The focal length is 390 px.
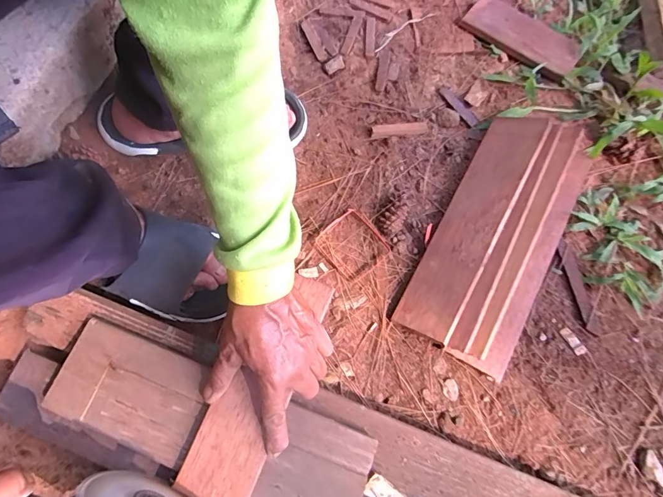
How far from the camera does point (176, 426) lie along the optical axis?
1.141ft

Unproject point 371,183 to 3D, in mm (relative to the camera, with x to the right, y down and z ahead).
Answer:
(49, -82, 499)

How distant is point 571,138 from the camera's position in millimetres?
488

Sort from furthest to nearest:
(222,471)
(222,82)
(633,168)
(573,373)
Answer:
(633,168)
(573,373)
(222,471)
(222,82)

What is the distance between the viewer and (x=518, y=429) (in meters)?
0.439

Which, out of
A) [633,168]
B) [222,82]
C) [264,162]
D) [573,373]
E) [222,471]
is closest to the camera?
[222,82]

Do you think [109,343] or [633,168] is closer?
[109,343]

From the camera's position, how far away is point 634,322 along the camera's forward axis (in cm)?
47.8

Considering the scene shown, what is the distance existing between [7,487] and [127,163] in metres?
0.361

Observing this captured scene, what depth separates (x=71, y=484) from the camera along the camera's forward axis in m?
0.377

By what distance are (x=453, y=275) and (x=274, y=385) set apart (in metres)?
0.238

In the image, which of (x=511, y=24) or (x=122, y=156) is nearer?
(x=122, y=156)

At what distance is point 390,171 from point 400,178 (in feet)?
0.050

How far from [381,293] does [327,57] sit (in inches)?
13.31

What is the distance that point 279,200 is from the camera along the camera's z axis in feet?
0.926

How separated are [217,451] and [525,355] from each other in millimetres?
346

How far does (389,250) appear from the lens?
1.582ft

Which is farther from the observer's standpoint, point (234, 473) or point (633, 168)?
point (633, 168)

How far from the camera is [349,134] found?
0.523 meters

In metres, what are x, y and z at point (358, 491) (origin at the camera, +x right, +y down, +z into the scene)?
(0.023, 0.215, 0.348)

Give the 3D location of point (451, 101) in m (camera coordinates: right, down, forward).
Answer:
(0.158, -0.198, 0.544)

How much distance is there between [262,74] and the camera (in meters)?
0.230

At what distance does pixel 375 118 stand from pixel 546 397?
38.6 cm
